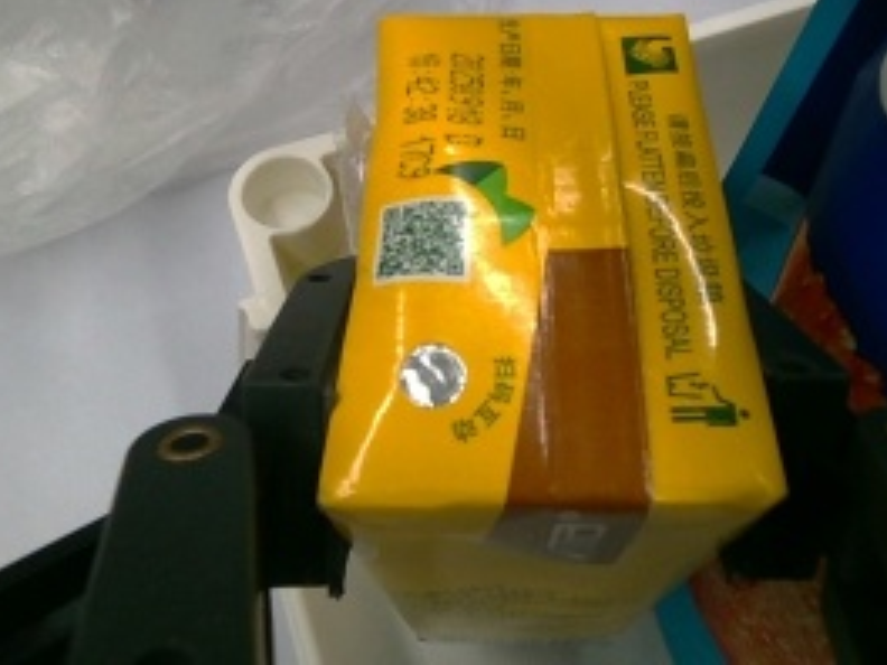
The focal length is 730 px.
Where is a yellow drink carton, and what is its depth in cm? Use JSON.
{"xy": [556, 458], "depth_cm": 6.4}
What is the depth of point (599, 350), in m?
0.069
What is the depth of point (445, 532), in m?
0.069
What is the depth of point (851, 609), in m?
0.067
